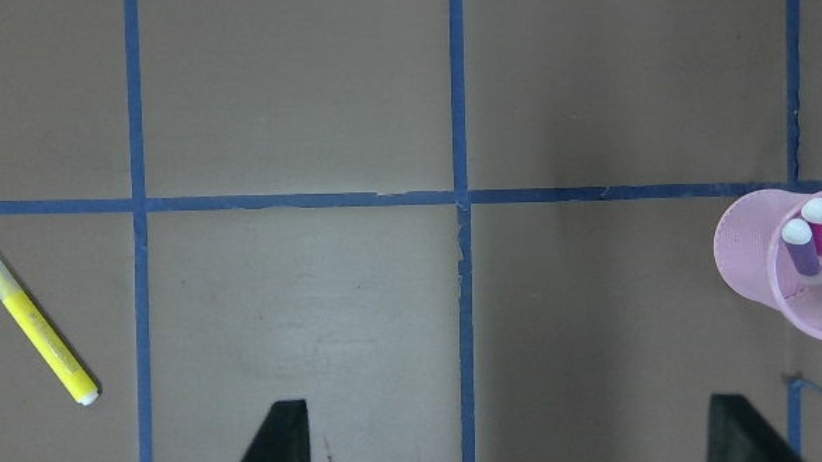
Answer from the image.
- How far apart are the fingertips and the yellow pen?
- 45.0cm
